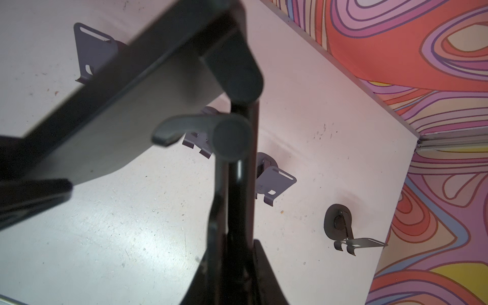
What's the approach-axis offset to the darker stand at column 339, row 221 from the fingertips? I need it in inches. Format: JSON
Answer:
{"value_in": 9.6}
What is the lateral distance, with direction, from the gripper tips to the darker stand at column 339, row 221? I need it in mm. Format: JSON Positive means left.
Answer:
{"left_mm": -255}
